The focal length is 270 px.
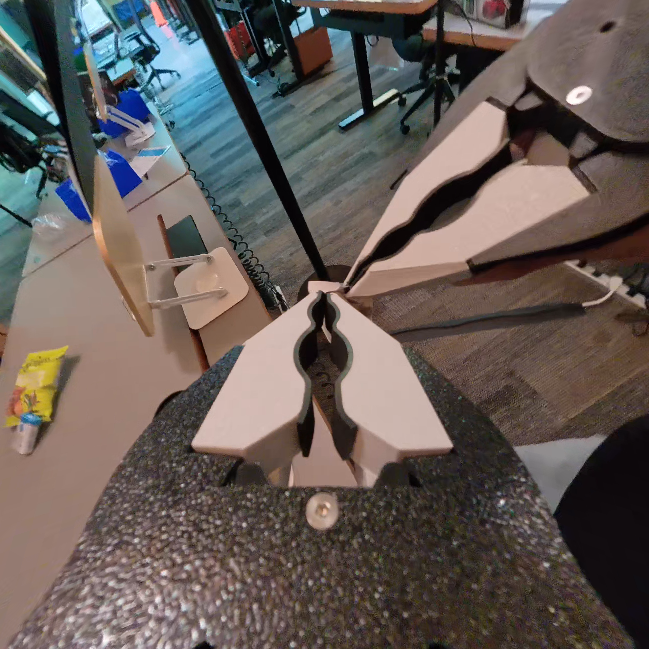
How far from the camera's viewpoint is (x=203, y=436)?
0.067 metres

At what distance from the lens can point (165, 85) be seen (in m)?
4.627

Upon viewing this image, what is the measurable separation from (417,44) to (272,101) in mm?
2007

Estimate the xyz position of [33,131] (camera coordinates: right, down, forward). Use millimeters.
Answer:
(-2829, -1876, 2651)

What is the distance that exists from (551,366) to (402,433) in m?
1.273

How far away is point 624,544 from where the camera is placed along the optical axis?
214 mm

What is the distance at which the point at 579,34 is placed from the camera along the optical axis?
9.5 cm

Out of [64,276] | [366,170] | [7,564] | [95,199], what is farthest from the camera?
[366,170]

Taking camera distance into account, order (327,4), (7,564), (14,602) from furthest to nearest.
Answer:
(327,4), (7,564), (14,602)

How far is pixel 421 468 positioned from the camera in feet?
0.199

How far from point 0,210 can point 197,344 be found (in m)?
5.993

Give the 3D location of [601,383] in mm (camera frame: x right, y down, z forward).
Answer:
(971, 208, 954)

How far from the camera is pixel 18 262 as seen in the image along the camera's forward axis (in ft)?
9.720

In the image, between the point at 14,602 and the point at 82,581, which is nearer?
the point at 82,581

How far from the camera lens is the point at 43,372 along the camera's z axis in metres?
0.642

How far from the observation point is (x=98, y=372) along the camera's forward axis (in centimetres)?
66.3

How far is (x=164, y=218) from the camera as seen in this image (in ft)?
3.085

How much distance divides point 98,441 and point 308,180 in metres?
2.067

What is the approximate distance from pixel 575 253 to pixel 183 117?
4.902 m

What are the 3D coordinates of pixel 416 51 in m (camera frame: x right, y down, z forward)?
(0.541, -1.598, 1.600)

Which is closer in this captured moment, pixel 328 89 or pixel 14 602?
pixel 14 602

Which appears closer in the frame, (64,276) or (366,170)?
(64,276)

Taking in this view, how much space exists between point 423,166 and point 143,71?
6574mm
